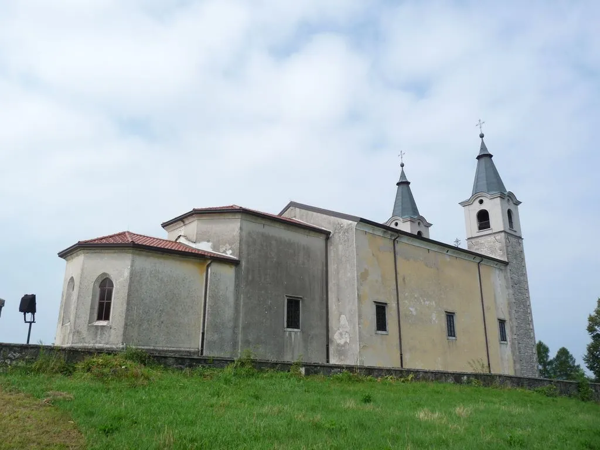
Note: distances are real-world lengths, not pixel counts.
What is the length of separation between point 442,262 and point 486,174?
10.4 metres

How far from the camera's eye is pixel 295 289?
833 inches

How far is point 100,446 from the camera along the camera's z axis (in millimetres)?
7371

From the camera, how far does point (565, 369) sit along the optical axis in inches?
2771

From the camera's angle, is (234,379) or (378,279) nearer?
(234,379)

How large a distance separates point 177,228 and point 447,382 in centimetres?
1258

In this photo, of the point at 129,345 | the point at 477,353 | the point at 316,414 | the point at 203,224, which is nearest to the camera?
the point at 316,414

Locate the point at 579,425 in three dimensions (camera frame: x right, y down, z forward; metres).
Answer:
(6.37, 4.58, 11.45)

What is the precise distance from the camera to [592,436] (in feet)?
33.7

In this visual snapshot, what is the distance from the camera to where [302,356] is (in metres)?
20.5

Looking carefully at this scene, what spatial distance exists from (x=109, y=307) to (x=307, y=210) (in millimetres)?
10738

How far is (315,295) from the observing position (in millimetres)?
21922

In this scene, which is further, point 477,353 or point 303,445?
point 477,353

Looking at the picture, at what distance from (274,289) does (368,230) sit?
5.60 m

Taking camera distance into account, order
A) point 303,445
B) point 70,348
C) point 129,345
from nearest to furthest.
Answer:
point 303,445
point 70,348
point 129,345

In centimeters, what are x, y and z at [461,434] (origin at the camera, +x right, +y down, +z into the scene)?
(295, 383, 919)

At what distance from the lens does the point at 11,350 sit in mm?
12211

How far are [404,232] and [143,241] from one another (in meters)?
12.4

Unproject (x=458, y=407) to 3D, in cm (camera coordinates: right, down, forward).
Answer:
(387, 446, 1227)

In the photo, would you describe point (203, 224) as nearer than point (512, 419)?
No

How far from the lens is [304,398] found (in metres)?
11.7

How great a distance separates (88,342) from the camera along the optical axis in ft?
55.0

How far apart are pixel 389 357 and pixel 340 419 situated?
13207mm
